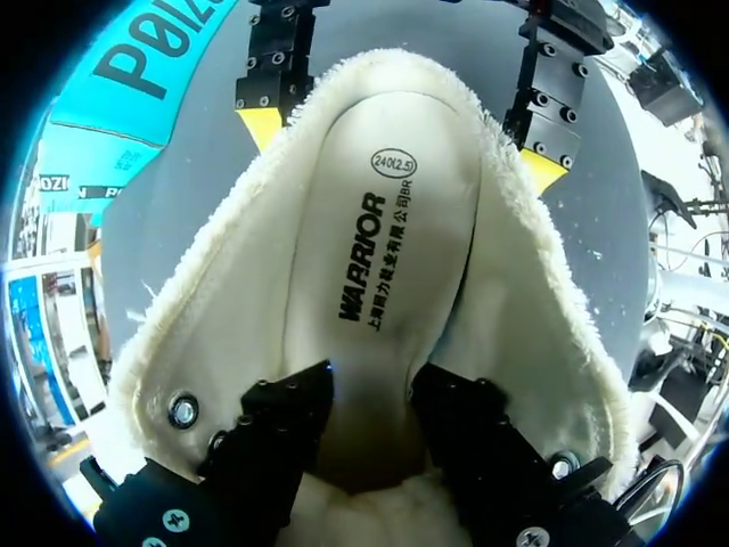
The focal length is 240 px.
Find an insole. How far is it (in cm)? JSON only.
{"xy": [388, 219], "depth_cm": 8.9}
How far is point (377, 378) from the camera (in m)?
0.10
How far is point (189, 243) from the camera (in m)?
0.14
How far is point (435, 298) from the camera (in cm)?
9.2
